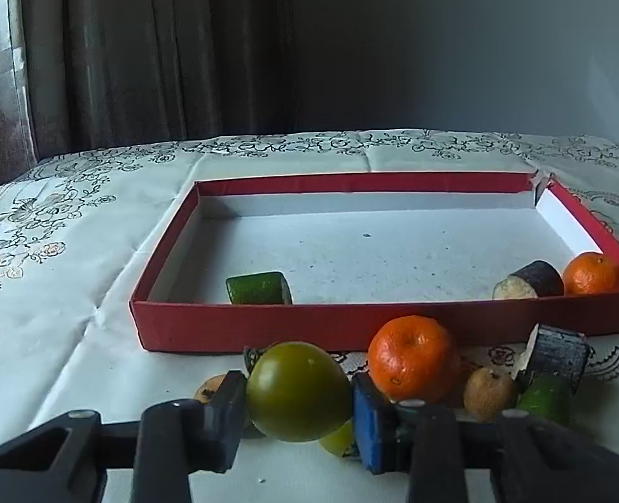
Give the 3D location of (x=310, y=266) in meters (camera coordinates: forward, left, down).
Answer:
(0.331, -0.001, 0.010)

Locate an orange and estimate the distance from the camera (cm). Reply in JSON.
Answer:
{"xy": [594, 273], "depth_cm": 25.5}

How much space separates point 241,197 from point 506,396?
279mm

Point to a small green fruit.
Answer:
(338, 439)

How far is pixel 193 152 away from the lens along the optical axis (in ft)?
1.936

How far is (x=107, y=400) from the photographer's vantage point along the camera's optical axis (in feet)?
0.726

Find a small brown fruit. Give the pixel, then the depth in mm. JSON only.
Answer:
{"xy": [489, 393], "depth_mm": 194}

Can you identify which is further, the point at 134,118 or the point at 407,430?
the point at 134,118

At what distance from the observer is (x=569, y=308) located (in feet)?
0.775

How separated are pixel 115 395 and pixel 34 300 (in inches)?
5.32

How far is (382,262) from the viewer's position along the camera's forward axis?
33.4 centimetres

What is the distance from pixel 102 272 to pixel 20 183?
1.064 ft

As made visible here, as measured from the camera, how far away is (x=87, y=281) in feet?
1.063

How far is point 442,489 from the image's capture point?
6.6 centimetres

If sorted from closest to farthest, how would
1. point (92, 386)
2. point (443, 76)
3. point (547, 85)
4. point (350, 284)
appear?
1. point (92, 386)
2. point (350, 284)
3. point (547, 85)
4. point (443, 76)

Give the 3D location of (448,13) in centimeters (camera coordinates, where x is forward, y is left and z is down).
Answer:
(106.1, -35.2, -60.4)

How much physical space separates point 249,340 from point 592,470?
0.655 ft

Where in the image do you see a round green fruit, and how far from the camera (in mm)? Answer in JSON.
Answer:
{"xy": [298, 399], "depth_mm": 130}

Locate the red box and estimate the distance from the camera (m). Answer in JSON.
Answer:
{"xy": [373, 321], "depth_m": 0.237}

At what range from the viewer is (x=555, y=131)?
1.051m

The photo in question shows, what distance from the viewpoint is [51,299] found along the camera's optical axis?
11.98 inches

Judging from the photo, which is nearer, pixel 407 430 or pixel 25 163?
pixel 407 430
